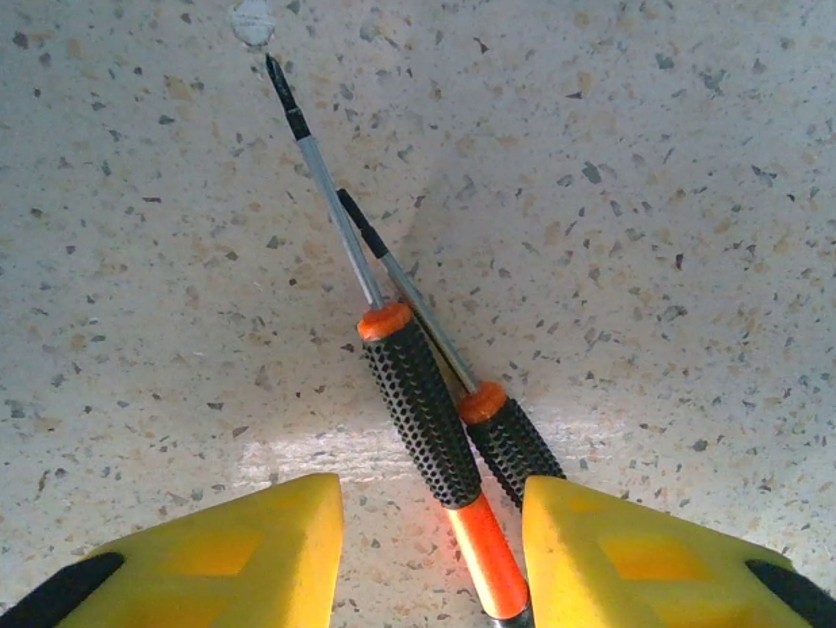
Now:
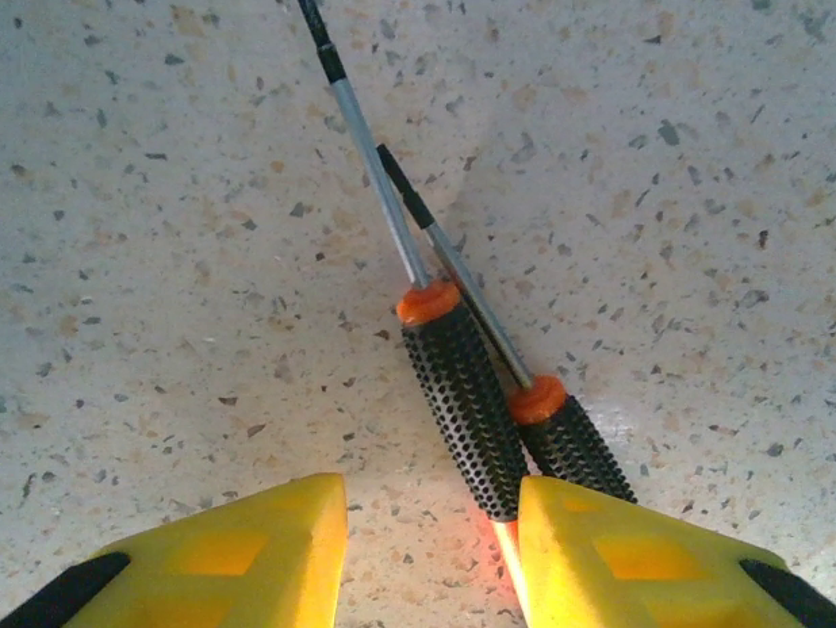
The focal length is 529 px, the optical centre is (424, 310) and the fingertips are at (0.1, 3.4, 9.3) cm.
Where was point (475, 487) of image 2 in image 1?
[428, 479]
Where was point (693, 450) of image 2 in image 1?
[626, 445]
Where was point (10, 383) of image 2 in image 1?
[28, 392]
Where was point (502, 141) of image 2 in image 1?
[447, 182]
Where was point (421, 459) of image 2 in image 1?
[384, 455]
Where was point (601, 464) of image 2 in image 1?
[537, 458]
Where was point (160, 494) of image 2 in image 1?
[157, 487]
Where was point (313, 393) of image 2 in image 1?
[289, 398]
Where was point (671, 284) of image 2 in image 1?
[600, 302]
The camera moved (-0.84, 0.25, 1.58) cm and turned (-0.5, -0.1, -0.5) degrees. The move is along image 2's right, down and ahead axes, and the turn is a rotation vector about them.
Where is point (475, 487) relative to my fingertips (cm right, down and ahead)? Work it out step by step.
Same point in image 1: (428, 479)
Lens distortion: small
Without the rotation = (428, 479) rotated by (0.5, 0.1, 0.5) degrees = (427, 474)
Disparity in x = 427 - 475 = -48 px
Pixels from centre = 427 - 424 = 3 px
Depth = (focal length * move right - pixels from centre * move ahead) / disparity = (529 * (-0.84) - 3 * 1.58) / (-48) = (-444.36 - 4.74) / (-48) = -449.1 / (-48) = 9.4 cm
Right of the camera = (x - centre x) * depth / focal length = (475 - 424) * 9.4 / 529 = 0.9 cm
Down from the camera = (y - centre y) * depth / focal length = (487 - 310) * 9.4 / 529 = 3.1 cm
From the fingertips = (right, down, depth) - fingertips = (0.9, 3.1, 9.4) - (0.1, 3.4, 9.3) = (0.8, -0.3, 0.1) cm
Would the fingertips close on that exact spot? yes
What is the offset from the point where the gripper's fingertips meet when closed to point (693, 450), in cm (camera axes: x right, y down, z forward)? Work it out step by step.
Same point in image 1: (626, 445)
Lens distortion: small
Without the rotation = (626, 445) rotated by (0.5, 0.1, 0.5) degrees = (625, 442)
Disparity in x = 625 - 693 = -68 px
Pixels from centre = 625 - 424 = 201 px
Depth = (focal length * move right - pixels from centre * move ahead) / disparity = (529 * (-0.84) - 201 * 1.58) / (-68) = (-444.36 - 317.58) / (-68) = -761.94 / (-68) = 11.2 cm
Right of the camera = (x - centre x) * depth / focal length = (693 - 424) * 11.2 / 529 = 5.7 cm
Down from the camera = (y - centre y) * depth / focal length = (450 - 310) * 11.2 / 529 = 3.0 cm
From the fingertips = (right, down, depth) - fingertips = (5.7, 3.0, 11.2) - (0.1, 3.4, 9.3) = (5.6, -0.4, 1.9) cm
Would the fingertips close on that exact spot? no
